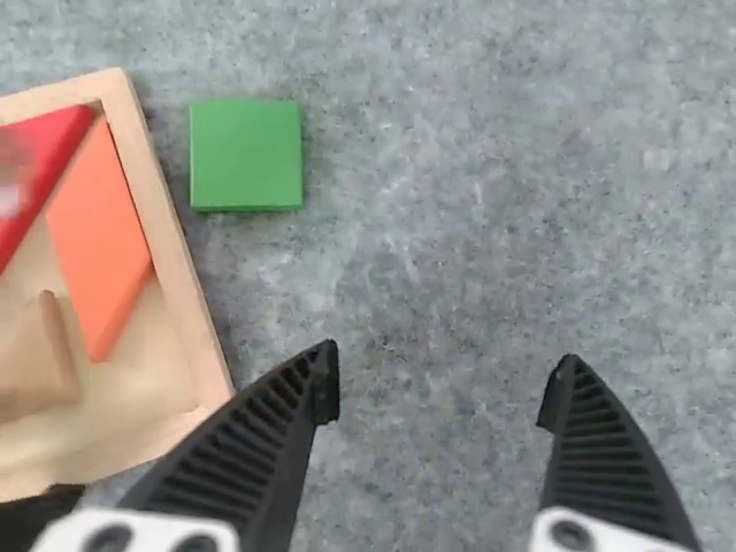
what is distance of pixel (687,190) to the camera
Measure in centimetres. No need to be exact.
The depth is 19 centimetres.
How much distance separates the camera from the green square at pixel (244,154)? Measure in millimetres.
About 169 millimetres.
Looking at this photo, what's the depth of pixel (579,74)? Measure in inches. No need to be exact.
The camera is 8 inches from pixel (579,74).
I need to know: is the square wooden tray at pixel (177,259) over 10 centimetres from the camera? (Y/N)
Y.
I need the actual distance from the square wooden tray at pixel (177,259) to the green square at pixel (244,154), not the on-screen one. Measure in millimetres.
Roughly 40 millimetres.
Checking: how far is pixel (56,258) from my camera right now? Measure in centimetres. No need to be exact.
Pixel (56,258) sits about 16 centimetres away.
